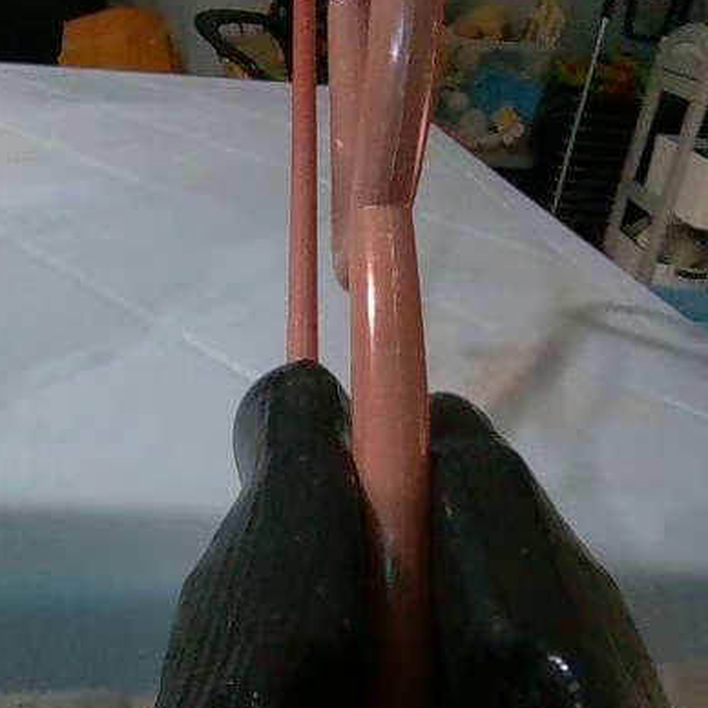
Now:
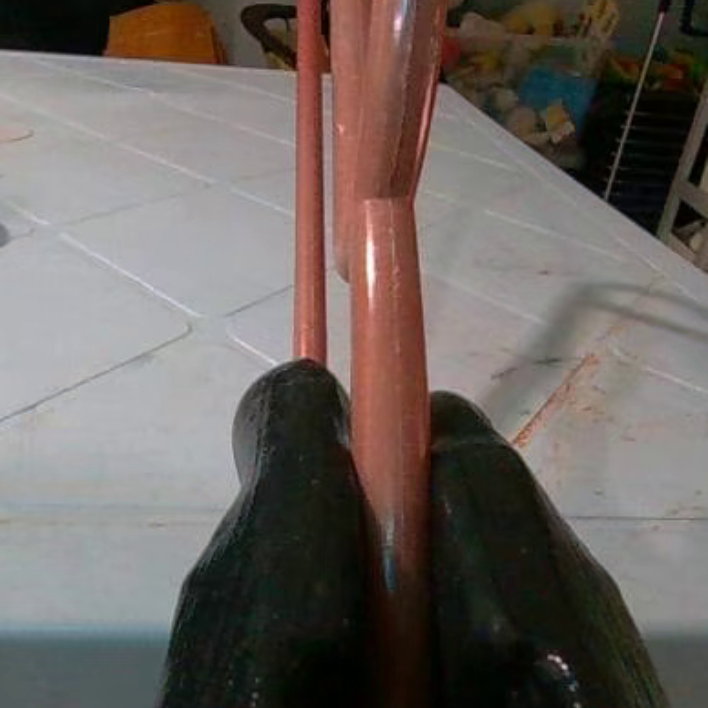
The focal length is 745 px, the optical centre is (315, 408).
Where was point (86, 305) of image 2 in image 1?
[48, 309]
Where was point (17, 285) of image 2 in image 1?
out of view
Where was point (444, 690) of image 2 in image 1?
on the gripper
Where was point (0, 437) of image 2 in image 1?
out of view
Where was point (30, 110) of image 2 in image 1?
out of view
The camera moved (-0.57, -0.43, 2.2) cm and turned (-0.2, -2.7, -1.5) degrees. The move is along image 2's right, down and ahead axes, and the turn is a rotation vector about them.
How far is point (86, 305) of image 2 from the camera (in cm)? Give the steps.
Match in image 1: (48, 309)
Lens distortion: small
With the camera's turn undone = (48, 309) rotated by (0.2, 2.7, 1.5) degrees = (90, 302)
Parallax in x = 90 - 86 = 4 px, too small to triangulate
Depth by eye: about 24.9 cm
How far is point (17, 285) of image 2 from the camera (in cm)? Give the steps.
Match in image 1: out of view, so can't triangulate
Depth by eye: about 25.9 cm
